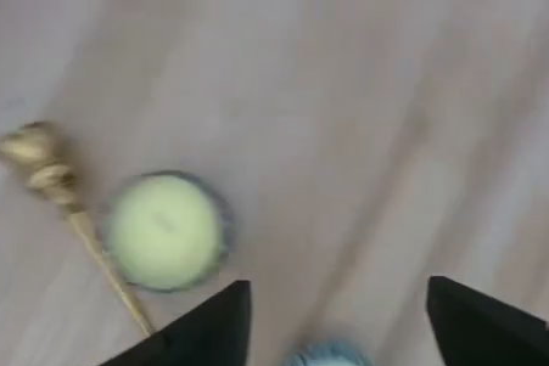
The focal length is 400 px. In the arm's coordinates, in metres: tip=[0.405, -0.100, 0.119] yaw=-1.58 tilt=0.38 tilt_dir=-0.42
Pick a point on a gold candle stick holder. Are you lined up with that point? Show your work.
Gold candle stick holder: pixel (31, 147)
Spot straight below the gripper: (286, 254)
Gap right in the picture ≈ -0.127 m
Gap up in the picture ≈ 0.056 m
Picture right, in the arm's axes = (cos(yaw), sin(yaw)) = (cos(-1.58), sin(-1.58)) = (-0.009, -1.000)
Picture up, in the arm's axes = (-sin(yaw), cos(yaw)) = (1.000, -0.009)
Move = gap right · picture right + gap up · picture up = -0.127 · (-0.009, -1.000) + 0.056 · (1.000, -0.009) = (0.057, 0.126) m
New position = tip + move = (0.405, -0.100) + (0.057, 0.126) = (0.462, 0.026) m
Length of the move = √(0.057² + 0.126²) = 0.138 m
Lined up (within 0.02 m)? 0.138 ≥ 0.02, so no
